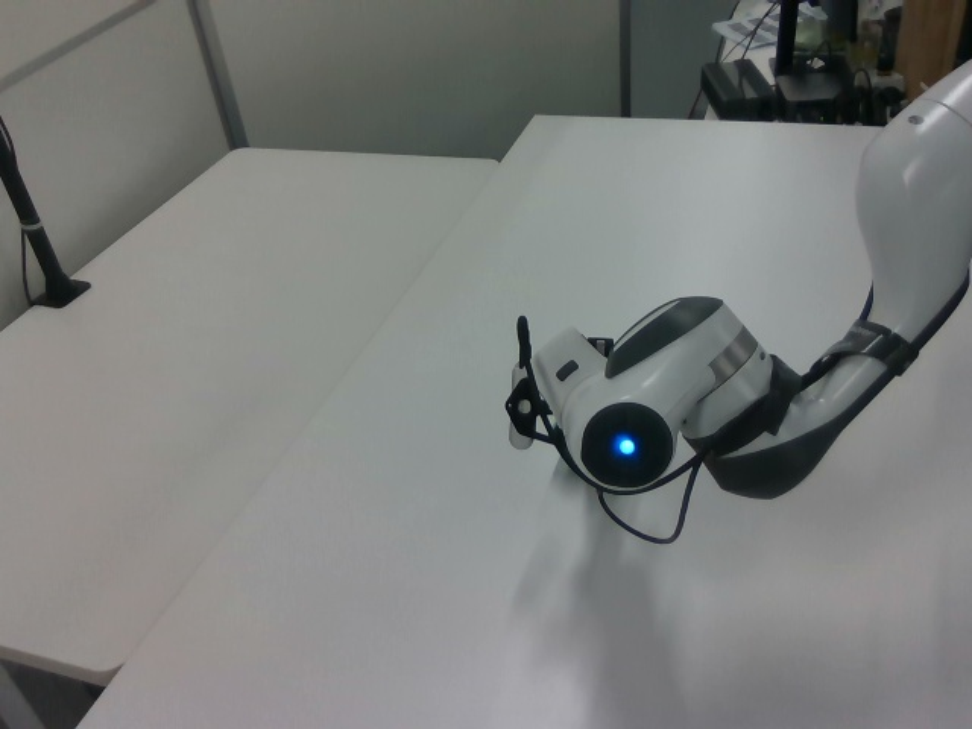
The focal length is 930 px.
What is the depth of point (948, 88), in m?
0.702
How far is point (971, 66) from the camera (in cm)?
70.6
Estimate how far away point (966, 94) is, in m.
0.688
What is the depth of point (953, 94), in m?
0.695
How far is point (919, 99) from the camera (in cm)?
72.3
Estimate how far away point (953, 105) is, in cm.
69.0
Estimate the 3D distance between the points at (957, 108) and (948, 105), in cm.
0.8
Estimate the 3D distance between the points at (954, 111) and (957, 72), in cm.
4.6
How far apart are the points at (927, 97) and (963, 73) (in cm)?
3.0
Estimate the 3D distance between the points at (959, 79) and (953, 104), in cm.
2.7
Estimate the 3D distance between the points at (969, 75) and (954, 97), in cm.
2.5
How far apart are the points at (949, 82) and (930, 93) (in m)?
0.015
